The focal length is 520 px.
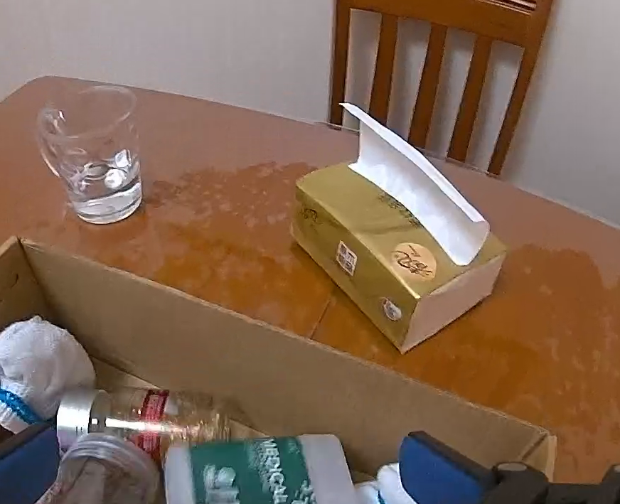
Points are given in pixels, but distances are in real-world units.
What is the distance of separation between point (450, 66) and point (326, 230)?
716mm

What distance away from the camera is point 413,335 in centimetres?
34.2

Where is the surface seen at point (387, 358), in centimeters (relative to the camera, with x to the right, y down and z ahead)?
(5.3, 7.0, 34.9)

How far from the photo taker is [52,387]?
25.4cm

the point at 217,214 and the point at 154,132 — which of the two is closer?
the point at 217,214

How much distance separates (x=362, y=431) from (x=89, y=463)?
0.456 ft

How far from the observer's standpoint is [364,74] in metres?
1.001

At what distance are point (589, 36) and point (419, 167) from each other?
755 millimetres

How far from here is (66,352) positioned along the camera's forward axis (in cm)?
26.0

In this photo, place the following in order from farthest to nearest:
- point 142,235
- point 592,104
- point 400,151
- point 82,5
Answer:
point 82,5, point 592,104, point 142,235, point 400,151

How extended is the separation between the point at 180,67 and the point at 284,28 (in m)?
0.269

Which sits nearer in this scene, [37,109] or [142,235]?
[142,235]

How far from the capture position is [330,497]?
0.222 meters

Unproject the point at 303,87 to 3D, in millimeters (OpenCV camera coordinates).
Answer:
(-6, -343, 1066)

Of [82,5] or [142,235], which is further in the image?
[82,5]

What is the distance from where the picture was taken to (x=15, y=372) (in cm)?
23.6

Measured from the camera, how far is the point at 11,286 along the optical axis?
0.254m

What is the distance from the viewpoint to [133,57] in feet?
3.681

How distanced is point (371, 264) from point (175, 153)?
0.241 meters

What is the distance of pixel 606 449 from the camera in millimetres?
311

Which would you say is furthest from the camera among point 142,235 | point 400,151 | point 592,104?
point 592,104

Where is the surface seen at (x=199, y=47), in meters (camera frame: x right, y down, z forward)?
(-0.224, -0.447, 1.068)

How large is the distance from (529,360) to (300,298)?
0.175 metres
